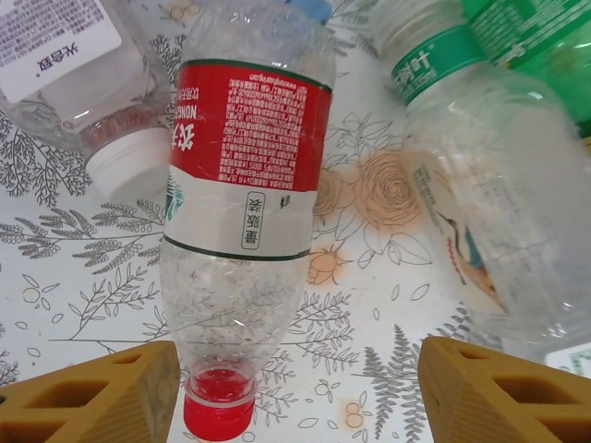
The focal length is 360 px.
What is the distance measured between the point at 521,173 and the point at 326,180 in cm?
8.9

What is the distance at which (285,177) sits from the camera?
129mm

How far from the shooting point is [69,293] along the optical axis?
7.35 inches

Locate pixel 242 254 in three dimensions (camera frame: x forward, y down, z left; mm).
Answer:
(128, 11, 17)

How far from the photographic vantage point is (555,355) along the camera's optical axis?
15.5 centimetres

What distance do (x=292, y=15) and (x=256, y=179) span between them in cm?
6.0

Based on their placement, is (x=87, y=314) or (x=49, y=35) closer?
(x=49, y=35)

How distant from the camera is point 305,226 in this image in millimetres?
141

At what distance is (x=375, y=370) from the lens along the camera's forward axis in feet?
0.633

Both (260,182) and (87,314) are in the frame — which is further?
(87,314)

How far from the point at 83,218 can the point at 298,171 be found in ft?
0.410

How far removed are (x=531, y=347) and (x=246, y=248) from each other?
13.7 centimetres

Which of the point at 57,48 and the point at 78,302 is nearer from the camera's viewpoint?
the point at 57,48

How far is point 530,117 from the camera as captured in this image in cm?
14.2

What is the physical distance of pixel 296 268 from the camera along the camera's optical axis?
0.141 m

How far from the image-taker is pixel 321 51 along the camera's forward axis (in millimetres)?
134

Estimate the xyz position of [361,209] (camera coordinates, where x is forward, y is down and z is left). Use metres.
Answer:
(0.194, -0.007, -0.037)
